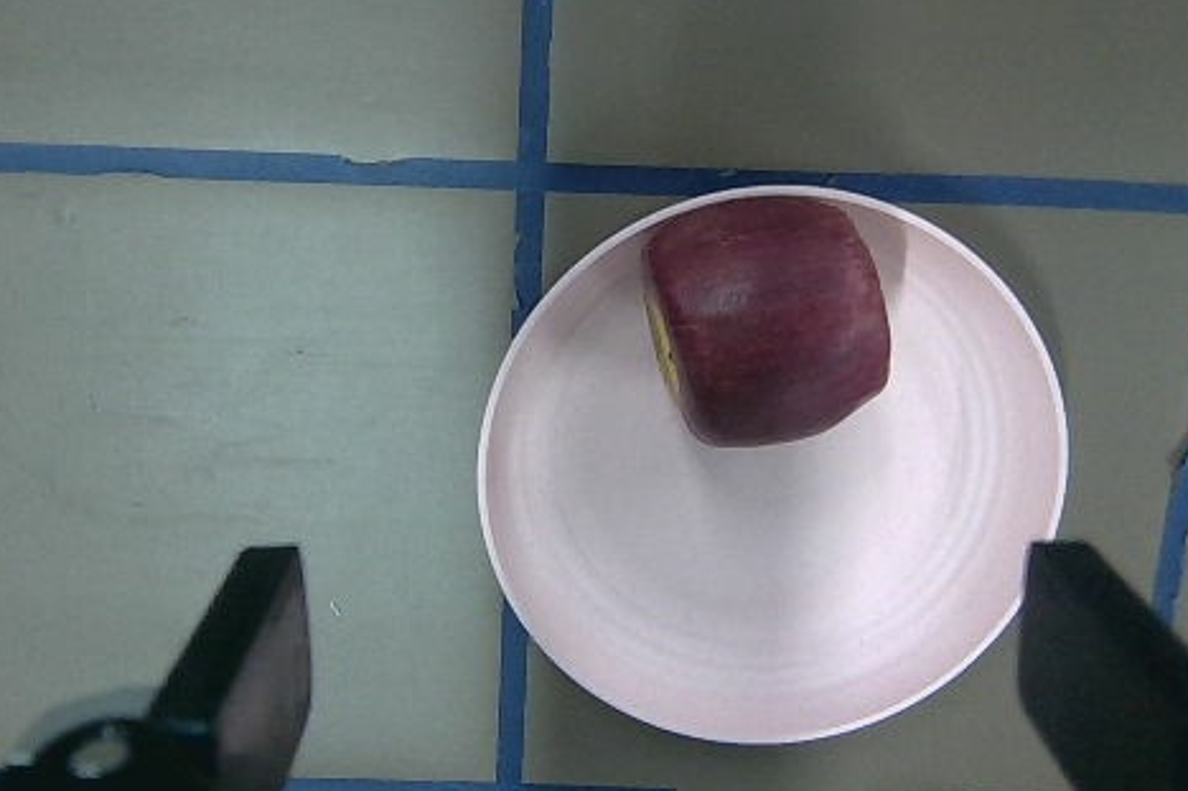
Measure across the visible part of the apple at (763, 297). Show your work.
True span ≈ 7.4 cm
Endpoints: (738, 197), (798, 439)
Span in pixels = √((798 − 738)² + (439 − 197)²) = 249 px
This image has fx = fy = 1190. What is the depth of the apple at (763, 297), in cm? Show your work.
Distance = focal length × true span ÷ span in pixels = 1190 × 7.4 ÷ 249 = 35.4 cm
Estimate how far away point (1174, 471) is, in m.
0.428
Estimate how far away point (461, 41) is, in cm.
39.0
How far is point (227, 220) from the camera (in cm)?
40.4
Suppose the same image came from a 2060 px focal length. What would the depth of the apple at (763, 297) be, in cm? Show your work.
Distance = focal length × true span ÷ span in pixels = 2060 × 7.4 ÷ 249 = 61.2 cm
